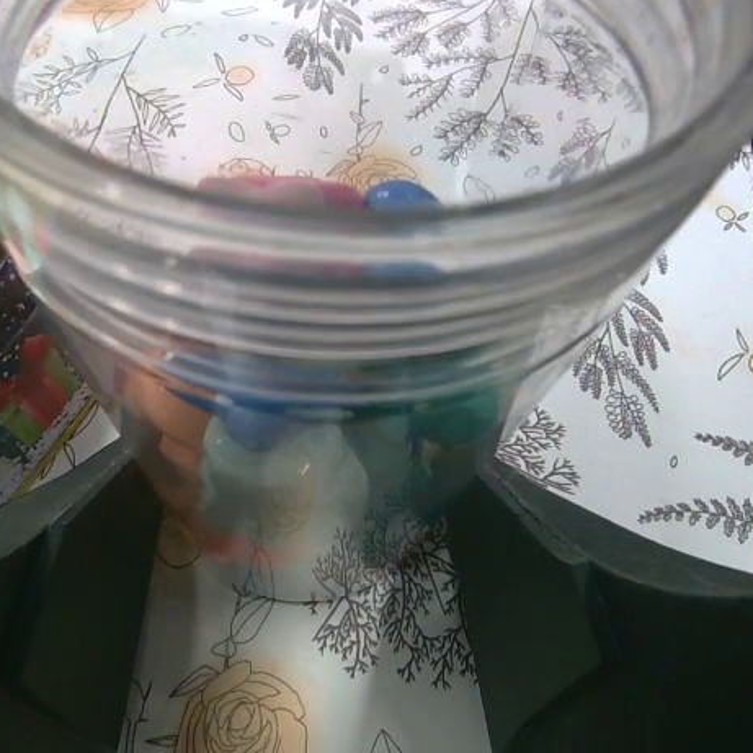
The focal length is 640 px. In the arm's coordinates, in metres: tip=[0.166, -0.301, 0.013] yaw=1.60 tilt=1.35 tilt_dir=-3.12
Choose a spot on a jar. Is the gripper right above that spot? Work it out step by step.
Jar: pixel (361, 87)
Spot straight below the gripper: (304, 451)
Offset right in the image ~ 0.018 m
Offset up in the image ~ 0.126 m
Image right, in the arm's axes = (cos(yaw), sin(yaw)) = (cos(1.60), sin(1.60)) = (-0.029, 1.000)
Image up, in the arm's axes = (-sin(yaw), cos(yaw)) = (-1.000, -0.029)
Move = offset right * image right + offset up * image up = 0.018 * (-0.029, 1.000) + 0.126 * (-1.000, -0.029) = (-0.127, 0.014) m
Goal = tip + move = (0.166, -0.301) + (-0.127, 0.014) = (0.039, -0.287) m
Distance to move = sqrt((-0.127)**2 + 0.014**2) = 0.128 m
Lined up (within 0.02 m)? 0.128 >= 0.02, so no
